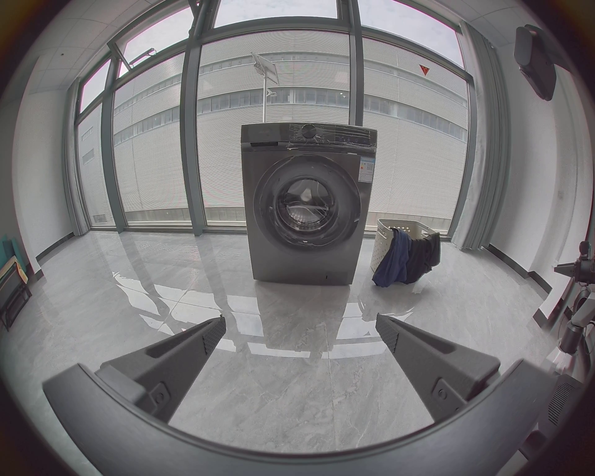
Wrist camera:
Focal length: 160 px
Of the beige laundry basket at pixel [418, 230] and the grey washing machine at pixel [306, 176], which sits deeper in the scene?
the beige laundry basket
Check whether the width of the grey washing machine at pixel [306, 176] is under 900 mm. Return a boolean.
true
